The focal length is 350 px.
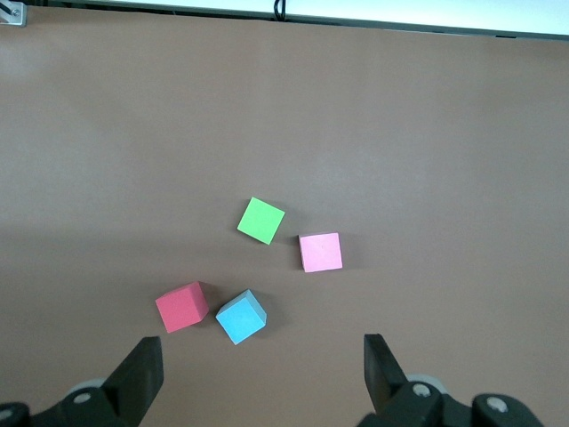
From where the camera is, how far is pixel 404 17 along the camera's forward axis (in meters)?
0.613

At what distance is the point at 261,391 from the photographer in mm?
628

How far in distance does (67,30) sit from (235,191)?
42.6cm

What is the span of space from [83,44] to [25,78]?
0.402ft

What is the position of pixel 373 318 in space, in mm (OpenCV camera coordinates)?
(159, 187, 624)

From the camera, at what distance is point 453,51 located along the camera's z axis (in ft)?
2.025

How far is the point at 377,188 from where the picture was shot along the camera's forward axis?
0.621m

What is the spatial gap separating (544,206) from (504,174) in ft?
0.306

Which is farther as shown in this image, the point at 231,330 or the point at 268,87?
the point at 268,87

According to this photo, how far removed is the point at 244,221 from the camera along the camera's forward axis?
565 mm

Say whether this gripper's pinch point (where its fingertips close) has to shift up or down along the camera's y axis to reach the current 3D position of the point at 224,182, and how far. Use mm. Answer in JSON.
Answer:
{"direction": "up", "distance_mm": 118}

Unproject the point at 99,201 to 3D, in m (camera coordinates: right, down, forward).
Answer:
(-0.342, -0.025, 0.625)

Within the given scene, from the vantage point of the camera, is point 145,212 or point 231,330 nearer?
point 231,330

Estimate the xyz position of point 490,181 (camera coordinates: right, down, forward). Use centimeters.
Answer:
(36.9, -6.1, 61.9)

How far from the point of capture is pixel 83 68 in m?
0.623

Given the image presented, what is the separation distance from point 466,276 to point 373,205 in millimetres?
213

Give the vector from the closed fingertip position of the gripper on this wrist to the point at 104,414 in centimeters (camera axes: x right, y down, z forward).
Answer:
(-3.9, -0.5, -7.0)

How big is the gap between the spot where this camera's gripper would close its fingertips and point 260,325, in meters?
0.420

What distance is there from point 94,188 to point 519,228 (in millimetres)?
778

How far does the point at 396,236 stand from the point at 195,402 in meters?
0.479

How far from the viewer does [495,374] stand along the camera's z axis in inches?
24.54

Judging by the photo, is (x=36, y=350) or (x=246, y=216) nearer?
(x=246, y=216)

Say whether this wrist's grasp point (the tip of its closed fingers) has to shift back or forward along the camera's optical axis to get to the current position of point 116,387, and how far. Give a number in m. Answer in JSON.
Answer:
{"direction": "back", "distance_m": 0.051}

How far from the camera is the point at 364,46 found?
0.619 metres

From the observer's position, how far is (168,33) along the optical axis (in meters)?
0.621
